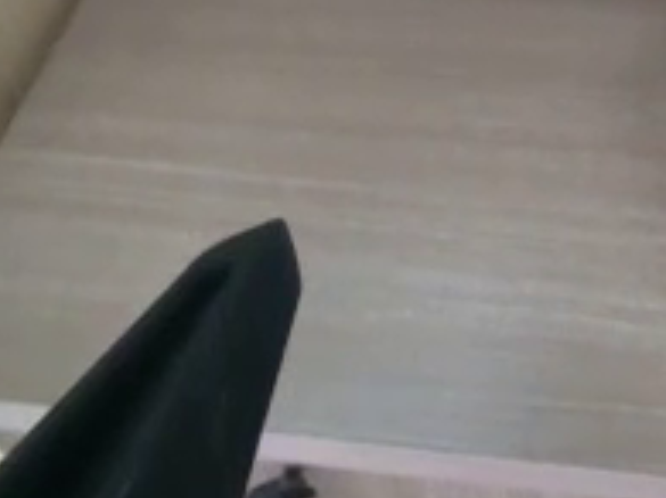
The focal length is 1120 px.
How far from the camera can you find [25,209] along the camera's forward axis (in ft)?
1.783

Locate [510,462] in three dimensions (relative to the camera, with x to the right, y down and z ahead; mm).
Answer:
(66, 81, 419)

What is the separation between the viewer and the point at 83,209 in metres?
0.537

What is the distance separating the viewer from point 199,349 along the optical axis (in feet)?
0.369

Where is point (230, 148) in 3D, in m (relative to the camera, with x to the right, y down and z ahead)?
(-0.043, -0.045, 0.541)

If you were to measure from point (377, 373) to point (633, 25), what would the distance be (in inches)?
8.76

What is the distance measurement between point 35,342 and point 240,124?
0.433 ft

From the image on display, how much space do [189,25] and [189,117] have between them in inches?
2.43

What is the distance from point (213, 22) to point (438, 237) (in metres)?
0.180

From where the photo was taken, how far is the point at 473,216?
1.610 feet

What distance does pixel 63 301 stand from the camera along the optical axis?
1.667 ft

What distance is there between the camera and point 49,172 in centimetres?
55.3

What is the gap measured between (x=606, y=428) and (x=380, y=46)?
0.234 metres

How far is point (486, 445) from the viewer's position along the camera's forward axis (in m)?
0.424

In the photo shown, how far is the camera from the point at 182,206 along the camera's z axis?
0.526m

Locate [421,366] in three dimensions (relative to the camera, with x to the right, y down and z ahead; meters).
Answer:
(0.036, 0.047, 0.451)

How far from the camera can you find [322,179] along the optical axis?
0.519 m
